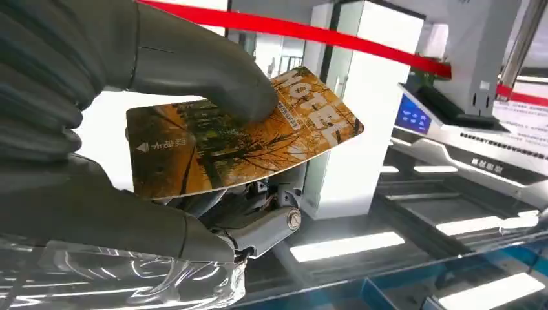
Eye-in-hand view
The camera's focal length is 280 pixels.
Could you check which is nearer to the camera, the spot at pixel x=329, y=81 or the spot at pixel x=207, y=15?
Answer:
Going with the spot at pixel x=207, y=15.
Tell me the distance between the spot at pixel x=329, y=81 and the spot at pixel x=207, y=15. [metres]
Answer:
roughly 2.85 m
